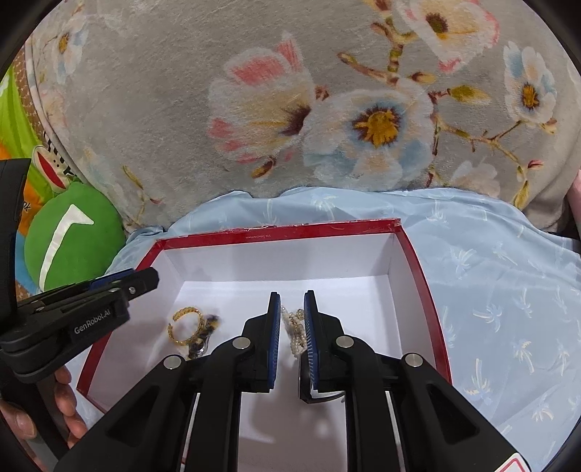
I need to know which of pixel column 299, row 112 and pixel column 285, row 76 is farther from the camera. Answer: pixel column 299, row 112
I want the one farther from the camera, pixel column 248, row 345 or pixel column 444, row 152. Answer: pixel column 444, row 152
How far is pixel column 285, row 76 to pixel column 299, row 112? A rough figure will do. Write numbers in words. Answer: six centimetres
Pixel column 131, row 344 is how far from the camera? A rough figure will do. Write numbers in words. Answer: twenty-one centimetres
Let me know whether pixel column 162, row 330 is farther from the camera than 60 centimetres. (Y/N) Answer: N
